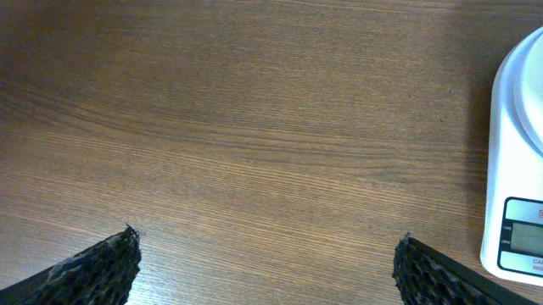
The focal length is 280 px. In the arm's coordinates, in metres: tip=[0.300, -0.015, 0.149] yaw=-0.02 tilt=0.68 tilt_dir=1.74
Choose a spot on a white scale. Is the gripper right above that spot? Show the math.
White scale: pixel (512, 249)
Going straight down, the gripper lands at: (297, 226)
Error right in the picture ≈ 0.163 m
Error up in the picture ≈ -0.013 m
Picture right, in the arm's axes = (cos(yaw), sin(yaw)) = (cos(-0.02), sin(-0.02)) = (1.000, -0.020)
Picture up, in the arm's axes = (-sin(yaw), cos(yaw)) = (0.020, 1.000)
Move = error right · picture right + error up · picture up = 0.163 · (1.000, -0.020) + (-0.013) · (0.020, 1.000) = (0.163, -0.016) m
Target = tip + move = (0.300, -0.015) + (0.163, -0.016) = (0.463, -0.031) m
Distance to move = √(0.163² + (-0.016)²) = 0.164 m
Lined up (within 0.02 m)? 0.164 ≥ 0.02, so no
